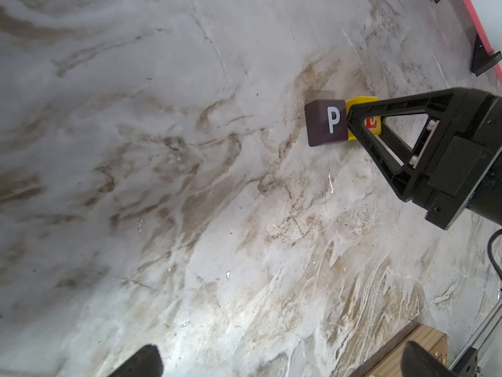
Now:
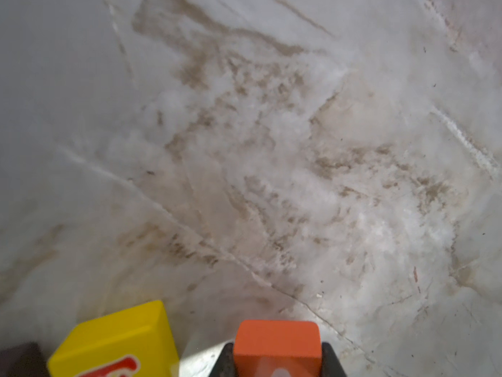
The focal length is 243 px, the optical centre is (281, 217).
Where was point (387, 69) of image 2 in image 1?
[421, 31]
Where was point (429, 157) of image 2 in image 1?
[432, 75]
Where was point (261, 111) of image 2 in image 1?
[391, 34]
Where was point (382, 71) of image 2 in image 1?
[420, 31]
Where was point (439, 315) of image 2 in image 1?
hidden
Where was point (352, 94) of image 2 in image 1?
[412, 38]
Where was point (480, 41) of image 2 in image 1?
[446, 31]
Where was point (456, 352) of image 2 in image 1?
hidden
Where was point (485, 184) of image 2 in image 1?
hidden
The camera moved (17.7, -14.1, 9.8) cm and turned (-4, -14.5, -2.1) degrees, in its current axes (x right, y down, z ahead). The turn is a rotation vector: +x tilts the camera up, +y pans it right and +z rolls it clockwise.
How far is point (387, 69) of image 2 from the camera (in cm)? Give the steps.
In image 1: (421, 31)
Lens distortion: small, but non-square pixels can throw off triangulation
Depth ≈ 11.0 cm
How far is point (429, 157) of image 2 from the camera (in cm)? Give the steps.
In image 1: (432, 75)
Lens distortion: small, but non-square pixels can throw off triangulation
Depth ≈ 12.7 cm
